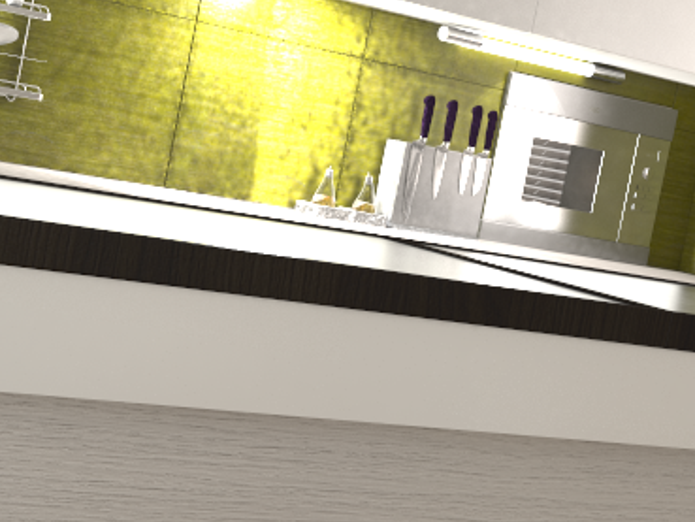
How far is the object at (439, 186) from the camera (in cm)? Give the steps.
Opposite edges: (378, 178), (487, 194)
True span ~ 28.5 cm
Span in pixels = sqrt((487 - 378)**2 + (194 - 178)**2) = 110 px
Focal length ~ 1670 px
Depth = focal length * true span / span in pixels = 1670 * 28.5 / 110 = 432.7 cm
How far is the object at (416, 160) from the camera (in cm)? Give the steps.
Opposite edges: (426, 96), (403, 226)
True span ~ 33.6 cm
Span in pixels = sqrt((426 - 403)**2 + (226 - 96)**2) = 132 px
Depth = focal length * true span / span in pixels = 1670 * 33.6 / 132 = 425.1 cm
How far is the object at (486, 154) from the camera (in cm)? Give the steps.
Opposite edges: (494, 110), (477, 192)
True span ~ 21.9 cm
Span in pixels = sqrt((494 - 477)**2 + (192 - 110)**2) = 84 px
Depth = focal length * true span / span in pixels = 1670 * 21.9 / 84 = 435.4 cm
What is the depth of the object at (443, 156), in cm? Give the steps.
Opposite edges: (453, 101), (433, 197)
True span ~ 25.4 cm
Span in pixels = sqrt((453 - 433)**2 + (197 - 101)**2) = 98 px
Depth = focal length * true span / span in pixels = 1670 * 25.4 / 98 = 432.8 cm
